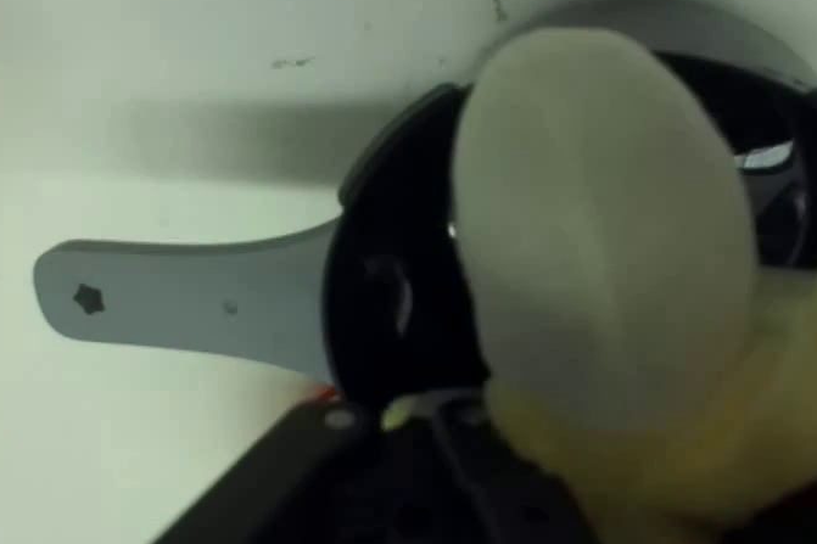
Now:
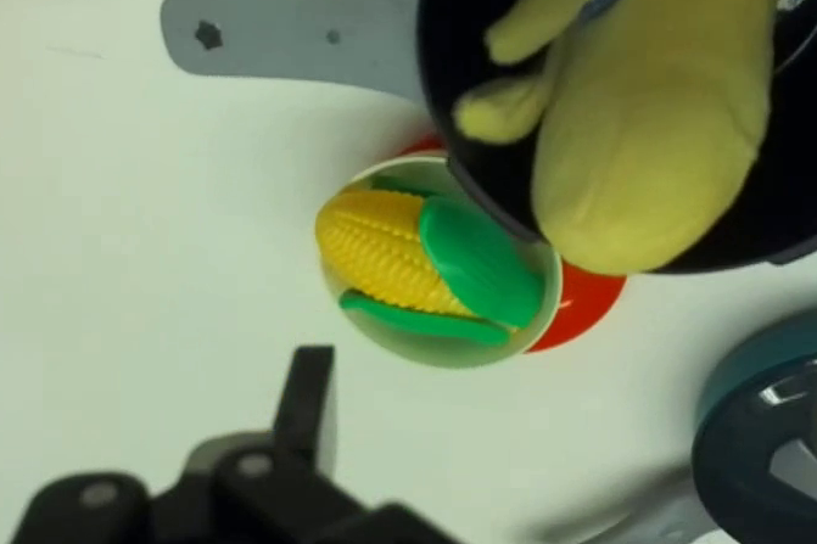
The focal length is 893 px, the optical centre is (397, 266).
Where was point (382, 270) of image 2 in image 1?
hidden
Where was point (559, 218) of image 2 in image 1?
hidden
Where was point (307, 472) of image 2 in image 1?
on the gripper
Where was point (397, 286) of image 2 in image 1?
out of view
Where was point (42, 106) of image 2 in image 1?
out of view
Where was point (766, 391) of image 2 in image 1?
out of view
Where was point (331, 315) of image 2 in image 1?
out of view
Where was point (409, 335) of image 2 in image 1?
out of view
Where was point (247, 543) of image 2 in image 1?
on the gripper
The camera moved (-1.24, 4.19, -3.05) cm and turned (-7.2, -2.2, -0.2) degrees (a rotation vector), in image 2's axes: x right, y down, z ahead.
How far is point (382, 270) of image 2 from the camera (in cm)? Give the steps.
In image 1: hidden, so can't triangulate
Depth ≈ 27.8 cm
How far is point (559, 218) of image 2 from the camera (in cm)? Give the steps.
In image 1: hidden, so can't triangulate
Depth ≈ 20.5 cm
